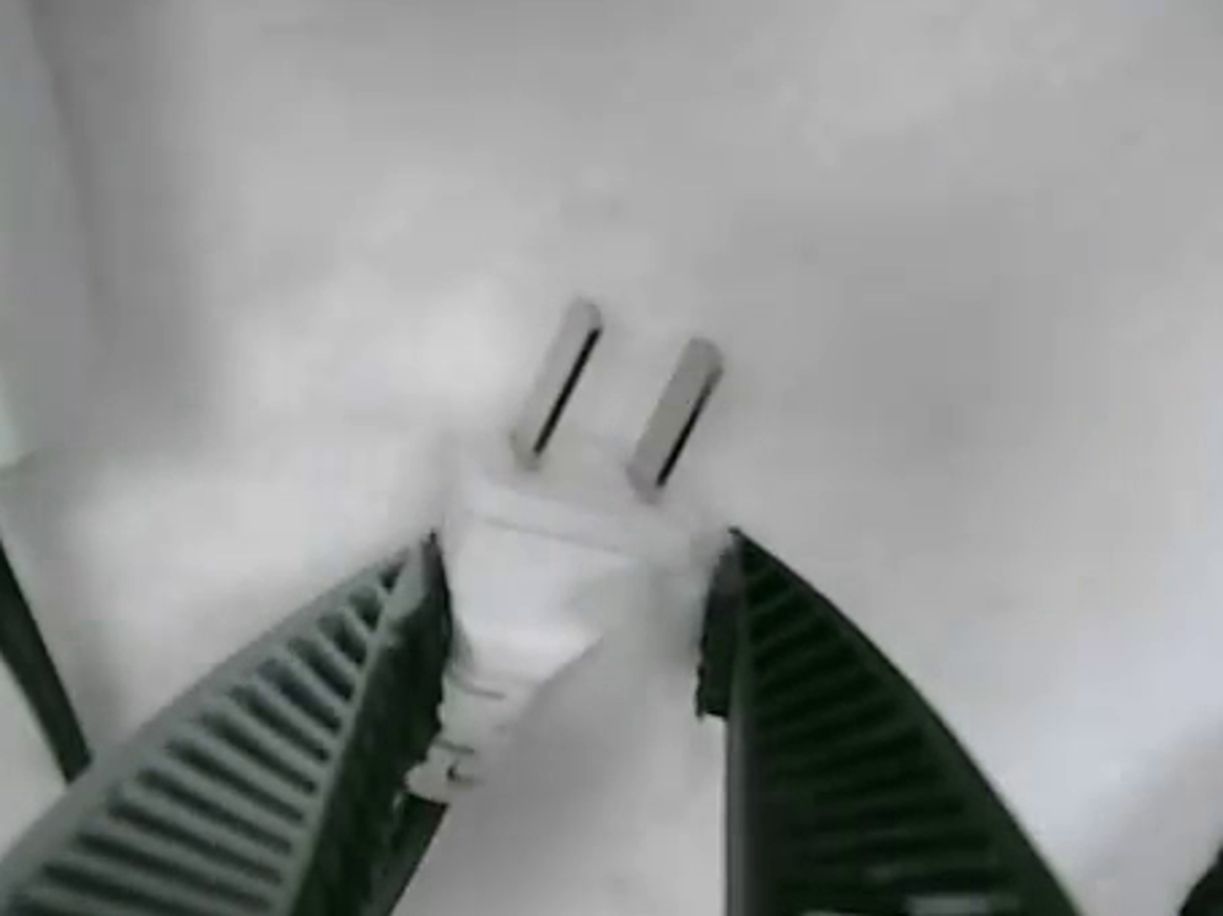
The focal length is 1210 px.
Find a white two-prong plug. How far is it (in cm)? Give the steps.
Position in the image: (561, 524)
Edges: (455, 495), (629, 613)
Size in the image = √((629 − 455)² + (613 − 495)²) = 210 px
Physical size ≈ 2.1 cm
Depth = focal length × physical size ÷ size in the image = 1210 × 2.1 ÷ 210 = 12.1 cm
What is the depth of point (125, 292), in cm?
11.1
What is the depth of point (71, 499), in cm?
11.9
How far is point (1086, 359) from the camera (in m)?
0.130
